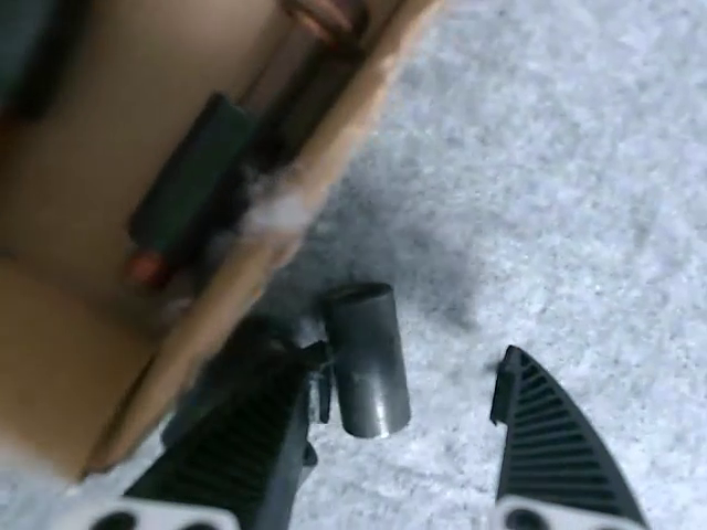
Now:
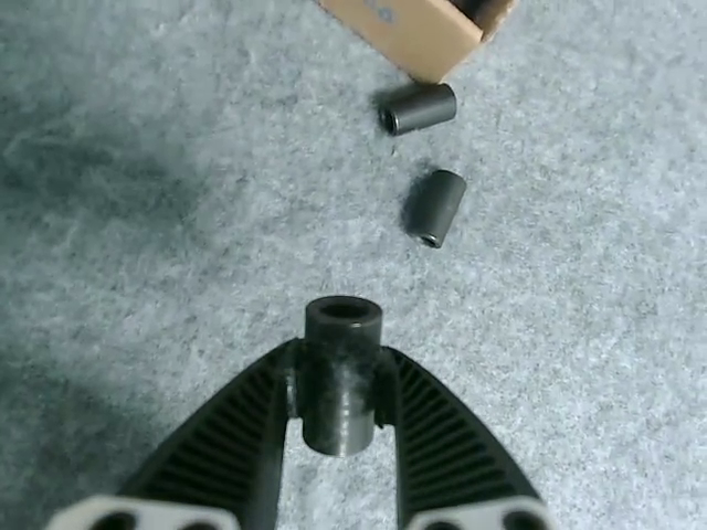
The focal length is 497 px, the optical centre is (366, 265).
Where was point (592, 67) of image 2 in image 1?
[544, 265]
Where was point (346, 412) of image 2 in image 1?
moved
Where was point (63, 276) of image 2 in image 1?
out of view
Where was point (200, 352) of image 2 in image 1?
out of view
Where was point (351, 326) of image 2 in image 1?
moved
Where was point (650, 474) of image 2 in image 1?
out of view
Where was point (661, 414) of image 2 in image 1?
out of view
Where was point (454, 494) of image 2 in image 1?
on the gripper
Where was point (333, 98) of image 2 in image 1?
out of view
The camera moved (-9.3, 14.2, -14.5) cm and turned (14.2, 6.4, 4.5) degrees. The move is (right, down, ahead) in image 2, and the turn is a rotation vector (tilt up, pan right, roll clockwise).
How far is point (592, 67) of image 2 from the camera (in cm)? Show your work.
Same point in image 1: (544, 265)
Lens distortion: small
Corrected for the turn = (544, 265) rotated by (-14.2, -6.4, -4.5) degrees = (492, 377)
Disparity in y = 377 - 67 = 310 px
Pixels from centre = 377 - 265 = 112 px
Depth = (focal length · move down - pixels from centre · move ahead) / disparity = (497 · 14.2 - 112 · (-14.5)) / 310 = (7057.4 - (-1624)) / 310 = 8681.4 / 310 = 28.0 cm
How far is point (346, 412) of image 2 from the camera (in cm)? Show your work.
Same point in image 1: it moved, so can't triangulate
Estimated depth ≈ 11.3 cm
